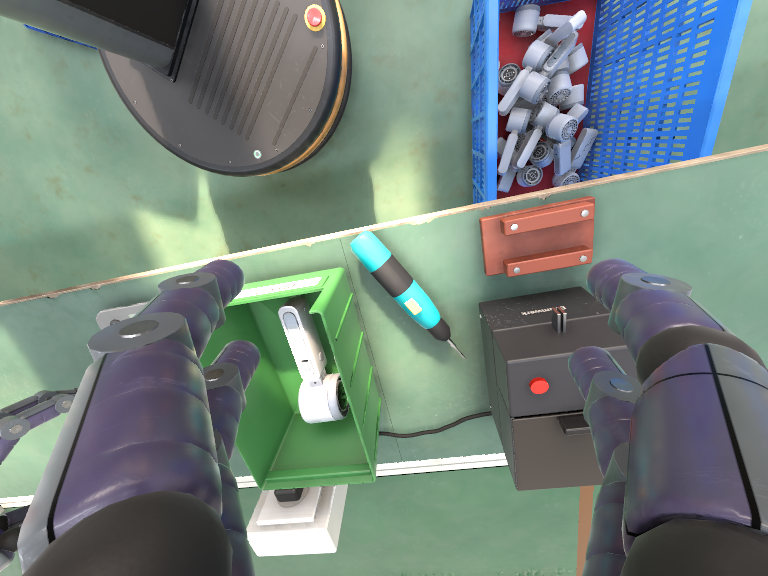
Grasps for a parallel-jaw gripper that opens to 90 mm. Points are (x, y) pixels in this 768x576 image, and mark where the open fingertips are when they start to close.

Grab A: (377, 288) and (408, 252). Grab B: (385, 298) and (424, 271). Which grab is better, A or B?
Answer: B

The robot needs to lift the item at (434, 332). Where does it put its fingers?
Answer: [[388, 298], [422, 273]]

